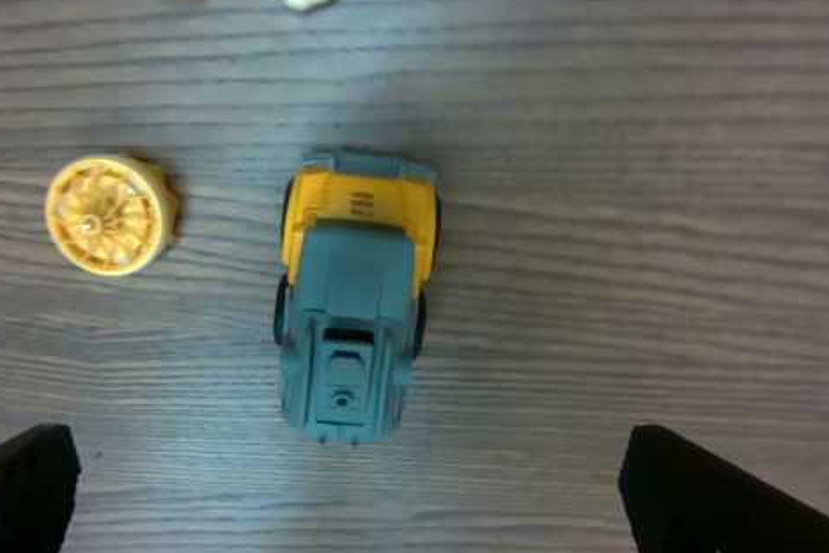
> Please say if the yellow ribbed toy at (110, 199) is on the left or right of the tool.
Left.
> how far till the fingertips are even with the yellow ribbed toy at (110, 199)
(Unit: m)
0.152 metres.
